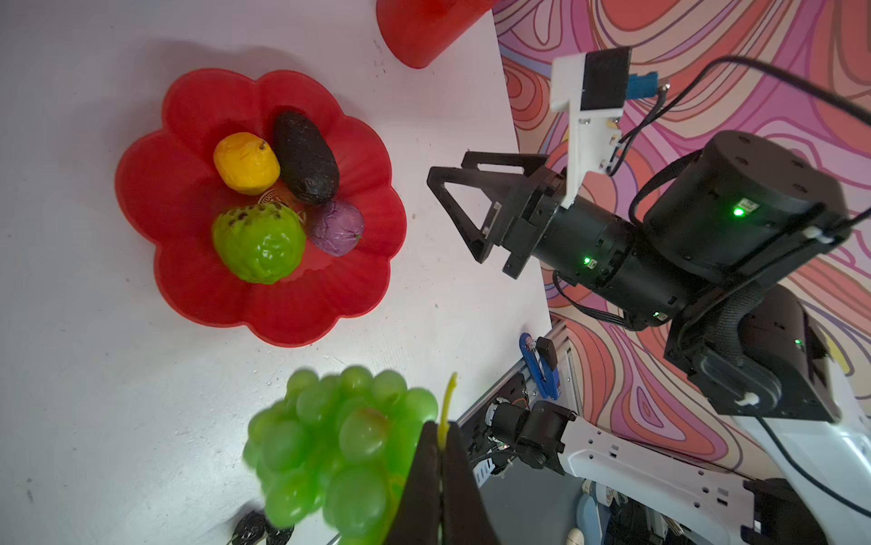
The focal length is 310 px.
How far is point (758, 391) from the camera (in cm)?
18.5
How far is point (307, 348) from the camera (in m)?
0.35
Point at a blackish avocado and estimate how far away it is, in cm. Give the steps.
Pixel: (310, 169)
Endpoints: (281, 171), (327, 144)
Size in the image = sqrt((327 - 281)**2 + (171 - 144)**2) = 53 px
Physical size ~ 5.2 cm
Depth = focal length * physical size / size in the image = 310 * 5.2 / 53 = 30.4 cm
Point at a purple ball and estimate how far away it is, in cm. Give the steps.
Pixel: (337, 220)
Endpoints: (320, 249), (350, 205)
Size in the image = sqrt((350 - 320)**2 + (249 - 205)**2) = 53 px
Physical size ~ 5.6 cm
Depth = focal length * physical size / size in the image = 310 * 5.6 / 53 = 32.8 cm
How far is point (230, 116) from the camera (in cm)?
29.1
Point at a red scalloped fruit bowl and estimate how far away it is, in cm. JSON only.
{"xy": [173, 194], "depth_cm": 26.4}
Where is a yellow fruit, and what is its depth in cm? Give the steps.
Pixel: (246, 161)
Endpoints: (222, 178), (271, 148)
Size in the image = sqrt((271 - 222)**2 + (178 - 148)**2) = 57 px
Physical size ~ 5.2 cm
Depth = focal length * physical size / size in the image = 310 * 5.2 / 57 = 28.3 cm
